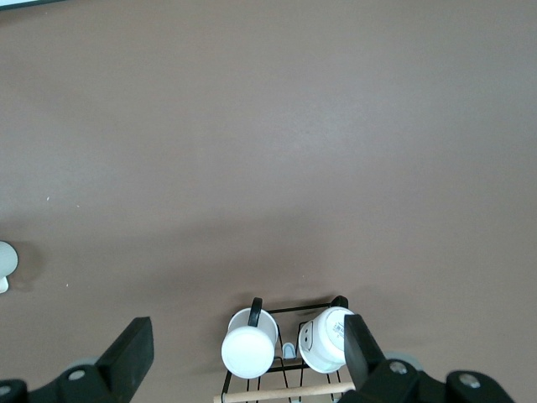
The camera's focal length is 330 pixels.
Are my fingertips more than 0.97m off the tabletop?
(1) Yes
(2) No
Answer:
(2) No
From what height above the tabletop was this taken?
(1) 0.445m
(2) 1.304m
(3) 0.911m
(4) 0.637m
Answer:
(4) 0.637m
